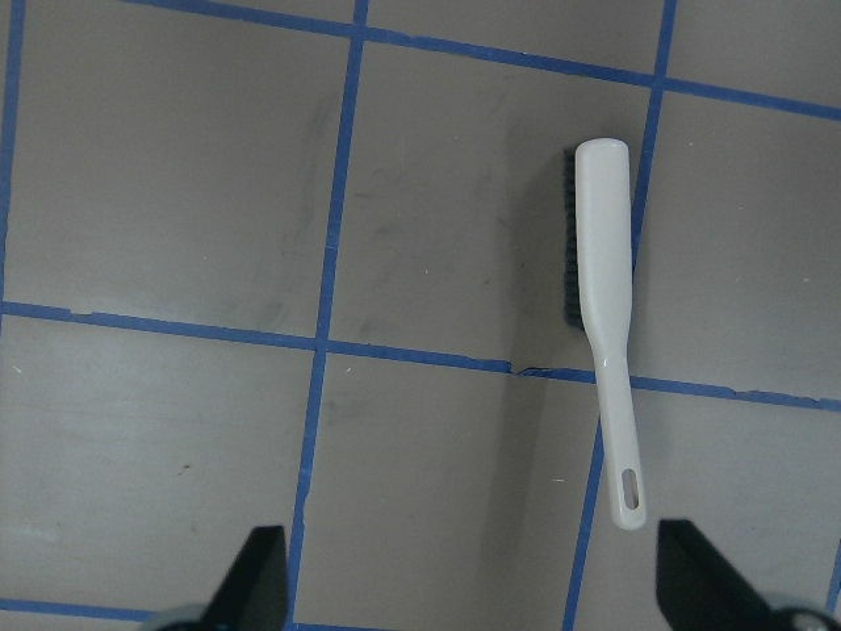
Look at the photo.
the brush at x=597, y=279 gripper-relative location: 11.3 cm to the right, 5.8 cm up and 28.6 cm forward.
